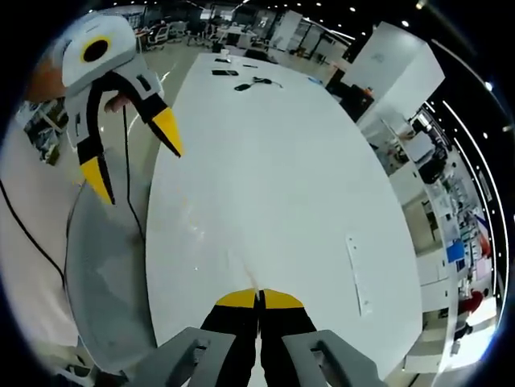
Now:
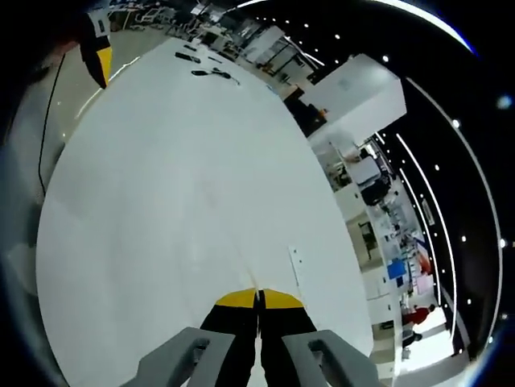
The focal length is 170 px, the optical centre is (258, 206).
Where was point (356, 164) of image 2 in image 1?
[409, 141]
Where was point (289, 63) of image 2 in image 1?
[320, 43]
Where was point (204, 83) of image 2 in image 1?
[249, 95]
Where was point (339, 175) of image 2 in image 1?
[398, 152]
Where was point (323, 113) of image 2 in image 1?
[368, 91]
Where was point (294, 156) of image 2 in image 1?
[346, 148]
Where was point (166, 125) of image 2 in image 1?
[232, 149]
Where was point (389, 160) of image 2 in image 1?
[442, 129]
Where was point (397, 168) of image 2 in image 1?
[452, 138]
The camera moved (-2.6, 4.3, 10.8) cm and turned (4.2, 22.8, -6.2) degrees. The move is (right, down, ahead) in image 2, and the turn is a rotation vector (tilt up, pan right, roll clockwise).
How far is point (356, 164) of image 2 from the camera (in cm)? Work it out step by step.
In image 1: (409, 141)
Lens distortion: too large to triangulate
Depth: about 209.5 cm
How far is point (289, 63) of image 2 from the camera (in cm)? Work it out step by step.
In image 1: (320, 43)
Lens distortion: too large to triangulate
Depth: about 451.3 cm
